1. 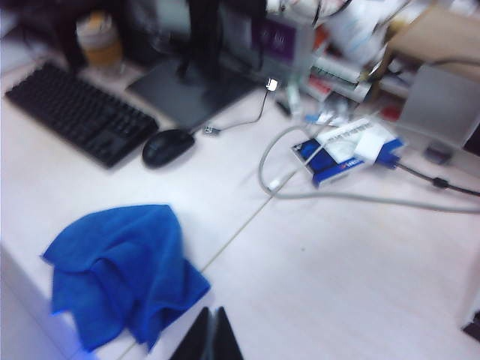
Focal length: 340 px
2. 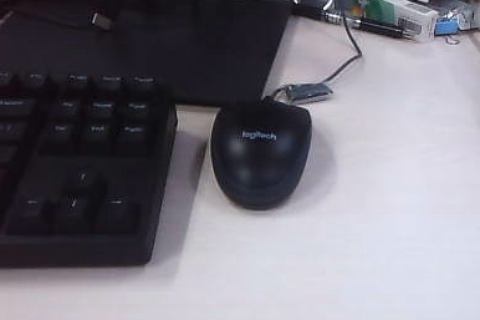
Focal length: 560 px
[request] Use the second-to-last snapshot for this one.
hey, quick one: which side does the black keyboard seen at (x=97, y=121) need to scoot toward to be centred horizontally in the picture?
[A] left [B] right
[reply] B
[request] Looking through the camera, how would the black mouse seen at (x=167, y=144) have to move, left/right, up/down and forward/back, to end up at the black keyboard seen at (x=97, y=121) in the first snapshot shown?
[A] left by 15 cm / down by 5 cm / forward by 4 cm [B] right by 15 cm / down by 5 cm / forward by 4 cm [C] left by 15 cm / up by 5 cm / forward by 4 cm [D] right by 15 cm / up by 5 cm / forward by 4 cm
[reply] C
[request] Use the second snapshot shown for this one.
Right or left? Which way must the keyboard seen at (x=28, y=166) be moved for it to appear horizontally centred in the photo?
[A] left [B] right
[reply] B
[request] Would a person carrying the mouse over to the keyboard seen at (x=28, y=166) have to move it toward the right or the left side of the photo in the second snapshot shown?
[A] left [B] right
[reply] A
